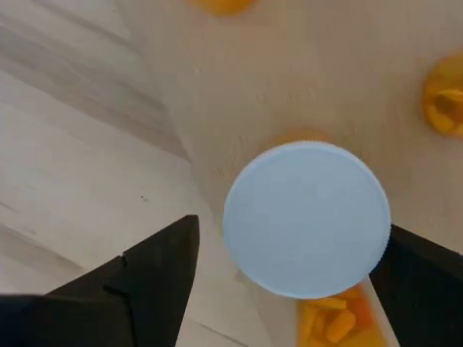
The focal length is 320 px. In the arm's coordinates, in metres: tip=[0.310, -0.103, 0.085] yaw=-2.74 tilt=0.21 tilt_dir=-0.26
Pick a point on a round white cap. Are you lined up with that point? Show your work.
Round white cap: at (306, 219)
Spot straight below the gripper: (282, 226)
Offset right in the picture ≈ 0.008 m
Offset up in the picture ≈ 0.013 m
Picture right, in the arm's axes = (cos(yaw), sin(yaw)) = (cos(-2.74), sin(-2.74)) = (-0.920, -0.391)
Picture up, in the arm's axes = (-sin(yaw), cos(yaw)) = (0.391, -0.920)
Move = offset right · picture right + offset up · picture up = 0.008 · (-0.920, -0.391) + 0.013 · (0.391, -0.920) = (-0.002, -0.015) m
Goal = tip + move = (0.310, -0.103) + (-0.002, -0.015) = (0.308, -0.118) m
Length of the move = √((-0.002)² + (-0.015)²) = 0.015 m
Lined up (within 0.02 m)? 0.015 < 0.02, so yes
